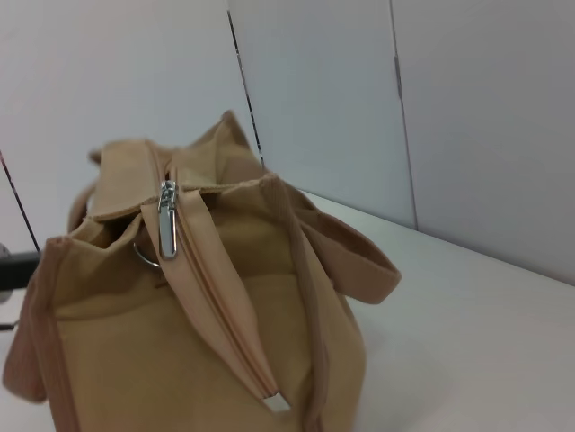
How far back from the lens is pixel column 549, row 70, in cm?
about 48.6 cm
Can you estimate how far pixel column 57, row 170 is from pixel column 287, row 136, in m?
about 0.354 m
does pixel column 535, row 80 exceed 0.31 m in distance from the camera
yes
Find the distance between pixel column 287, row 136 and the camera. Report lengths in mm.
about 893 mm
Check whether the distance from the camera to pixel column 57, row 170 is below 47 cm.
no
